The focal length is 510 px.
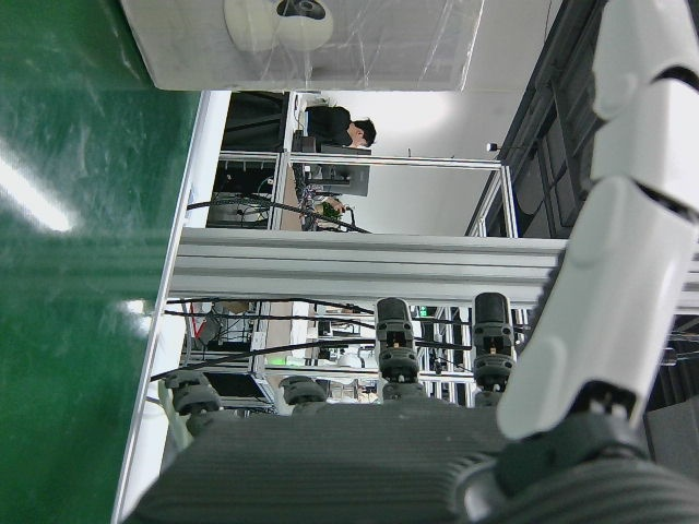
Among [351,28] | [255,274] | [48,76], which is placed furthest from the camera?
[255,274]

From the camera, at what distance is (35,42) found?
0.152 meters

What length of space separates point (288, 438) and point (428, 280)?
355mm

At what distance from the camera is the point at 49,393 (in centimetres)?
17.1

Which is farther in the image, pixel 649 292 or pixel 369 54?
pixel 369 54

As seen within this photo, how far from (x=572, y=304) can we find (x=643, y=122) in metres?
0.047

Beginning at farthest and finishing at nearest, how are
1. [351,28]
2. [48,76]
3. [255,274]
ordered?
[255,274]
[351,28]
[48,76]

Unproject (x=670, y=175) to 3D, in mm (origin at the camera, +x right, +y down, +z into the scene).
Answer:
(71, -20, 113)

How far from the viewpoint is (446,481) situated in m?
0.107

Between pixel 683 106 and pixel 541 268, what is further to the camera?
pixel 541 268

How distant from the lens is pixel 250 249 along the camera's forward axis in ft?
1.527

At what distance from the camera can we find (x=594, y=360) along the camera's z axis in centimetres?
10.7

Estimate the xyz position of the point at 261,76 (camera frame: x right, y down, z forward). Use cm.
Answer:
(-4.5, -9.5, 25.6)

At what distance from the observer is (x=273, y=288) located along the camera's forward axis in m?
0.458

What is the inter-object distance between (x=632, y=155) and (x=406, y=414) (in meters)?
0.086

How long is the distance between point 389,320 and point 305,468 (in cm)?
17.7

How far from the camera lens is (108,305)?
0.216 m

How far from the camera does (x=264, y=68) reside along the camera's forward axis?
0.251 m

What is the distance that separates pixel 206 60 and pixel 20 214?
13.5 centimetres

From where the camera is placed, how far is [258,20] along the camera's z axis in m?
0.230

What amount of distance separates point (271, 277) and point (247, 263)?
26 millimetres

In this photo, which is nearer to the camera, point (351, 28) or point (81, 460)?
point (81, 460)

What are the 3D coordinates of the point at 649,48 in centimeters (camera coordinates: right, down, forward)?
(7.5, -5.5, 12.7)
